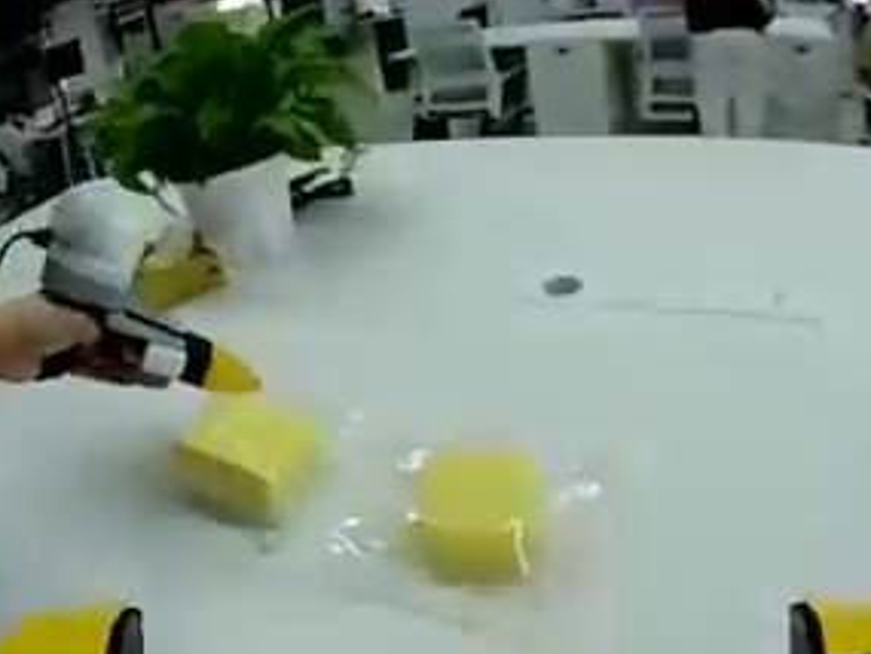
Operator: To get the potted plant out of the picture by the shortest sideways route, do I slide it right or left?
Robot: left
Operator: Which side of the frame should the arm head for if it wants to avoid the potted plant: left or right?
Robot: right
